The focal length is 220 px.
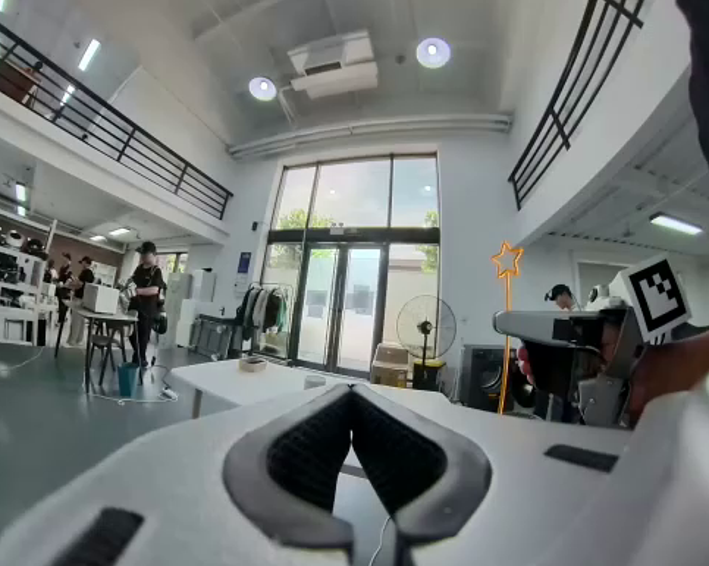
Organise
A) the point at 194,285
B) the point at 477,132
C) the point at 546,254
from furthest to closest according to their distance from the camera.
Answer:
the point at 194,285 > the point at 477,132 > the point at 546,254

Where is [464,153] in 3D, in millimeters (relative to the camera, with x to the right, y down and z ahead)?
(2217, -2586, 3796)

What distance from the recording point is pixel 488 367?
8.049ft

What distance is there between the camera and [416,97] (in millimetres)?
3949

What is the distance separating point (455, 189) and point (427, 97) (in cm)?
235.9

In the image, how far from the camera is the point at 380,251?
414.0 cm

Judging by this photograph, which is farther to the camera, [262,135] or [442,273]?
[262,135]

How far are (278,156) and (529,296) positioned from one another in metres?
6.129

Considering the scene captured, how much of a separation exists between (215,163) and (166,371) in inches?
182.55

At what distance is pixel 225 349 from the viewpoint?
364.3cm

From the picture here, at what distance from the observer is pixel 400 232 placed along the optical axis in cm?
404.8

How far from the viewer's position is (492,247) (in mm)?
3408

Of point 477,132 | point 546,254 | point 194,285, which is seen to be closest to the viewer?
point 546,254

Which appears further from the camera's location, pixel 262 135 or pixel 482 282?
pixel 262 135

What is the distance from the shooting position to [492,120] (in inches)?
131.61

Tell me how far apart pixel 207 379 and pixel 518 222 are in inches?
166.01

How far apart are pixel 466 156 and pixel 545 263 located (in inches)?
98.72

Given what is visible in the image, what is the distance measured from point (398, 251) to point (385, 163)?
2080mm

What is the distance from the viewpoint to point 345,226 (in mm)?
4417

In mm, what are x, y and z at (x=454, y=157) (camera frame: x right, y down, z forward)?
(1998, -2485, 3843)

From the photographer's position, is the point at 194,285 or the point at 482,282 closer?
the point at 482,282

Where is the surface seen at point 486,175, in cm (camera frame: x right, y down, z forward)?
(251.3, -202.9, 360.0)

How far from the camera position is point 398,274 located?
4003 mm
